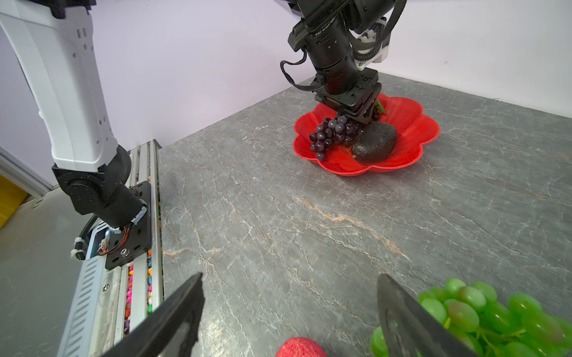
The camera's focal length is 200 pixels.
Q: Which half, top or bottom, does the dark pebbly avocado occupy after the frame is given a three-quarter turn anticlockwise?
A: bottom
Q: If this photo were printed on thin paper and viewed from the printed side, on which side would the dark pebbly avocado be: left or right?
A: right
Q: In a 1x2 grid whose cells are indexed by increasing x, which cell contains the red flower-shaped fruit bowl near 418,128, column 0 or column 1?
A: column 1
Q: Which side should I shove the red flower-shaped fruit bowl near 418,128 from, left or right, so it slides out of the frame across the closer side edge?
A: left
